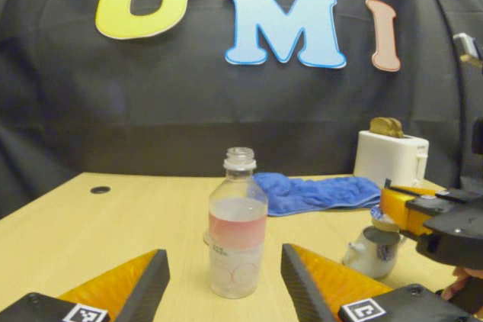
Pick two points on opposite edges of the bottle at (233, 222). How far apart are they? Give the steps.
Physical size: about 6.1 cm
Opposite edges: (208, 220), (265, 226)
Apparent size = sqrt((265 - 208)^2 + (226 - 220)^2) = 57 px
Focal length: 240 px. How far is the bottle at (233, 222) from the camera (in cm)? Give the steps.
Distance from the camera = focal length * physical size / apparent size = 240 * 6.1 / 57 = 25.7 cm
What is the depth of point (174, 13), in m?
0.641
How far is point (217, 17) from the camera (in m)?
0.648
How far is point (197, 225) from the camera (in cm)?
46.8
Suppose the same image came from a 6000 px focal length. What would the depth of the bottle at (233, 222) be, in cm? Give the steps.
Distance from the camera = focal length * physical size / apparent size = 6000 * 6.1 / 57 = 642.1 cm
